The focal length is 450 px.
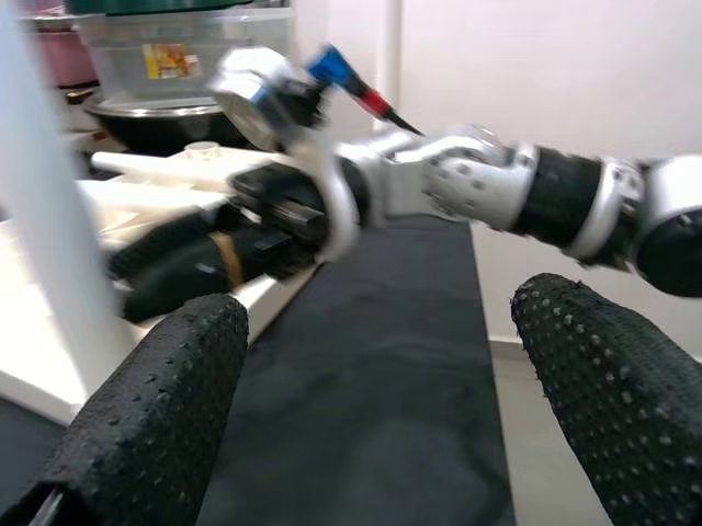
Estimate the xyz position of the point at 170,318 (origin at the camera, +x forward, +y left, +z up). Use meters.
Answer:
(0.084, 0.034, -0.009)

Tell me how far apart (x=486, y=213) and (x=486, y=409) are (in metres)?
0.156

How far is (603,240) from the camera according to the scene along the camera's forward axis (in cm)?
25.5

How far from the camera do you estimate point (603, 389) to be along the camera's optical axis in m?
0.072

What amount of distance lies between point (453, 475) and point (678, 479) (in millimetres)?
249

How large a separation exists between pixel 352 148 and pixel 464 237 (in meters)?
0.332

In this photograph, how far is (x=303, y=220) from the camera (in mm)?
233

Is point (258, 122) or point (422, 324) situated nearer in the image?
point (258, 122)

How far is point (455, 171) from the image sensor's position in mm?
259

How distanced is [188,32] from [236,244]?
682mm

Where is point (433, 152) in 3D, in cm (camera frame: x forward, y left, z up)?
(26.3, -4.9, 6.8)

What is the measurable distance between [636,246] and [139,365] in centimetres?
26.8

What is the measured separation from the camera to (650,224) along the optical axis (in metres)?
0.240

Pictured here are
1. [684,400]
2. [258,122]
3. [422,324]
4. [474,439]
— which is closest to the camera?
[684,400]

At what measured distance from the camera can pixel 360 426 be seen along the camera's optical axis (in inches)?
12.39

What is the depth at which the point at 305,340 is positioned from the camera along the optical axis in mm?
388

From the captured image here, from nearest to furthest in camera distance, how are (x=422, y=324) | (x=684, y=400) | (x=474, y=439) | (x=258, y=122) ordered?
(x=684, y=400), (x=258, y=122), (x=474, y=439), (x=422, y=324)

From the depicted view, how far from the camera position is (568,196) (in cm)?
25.2

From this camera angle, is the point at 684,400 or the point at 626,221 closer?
the point at 684,400

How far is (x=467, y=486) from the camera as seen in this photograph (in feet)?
0.923

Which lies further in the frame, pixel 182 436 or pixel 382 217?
pixel 382 217

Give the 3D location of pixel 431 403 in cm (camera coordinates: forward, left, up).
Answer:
(33.6, -6.0, -10.3)
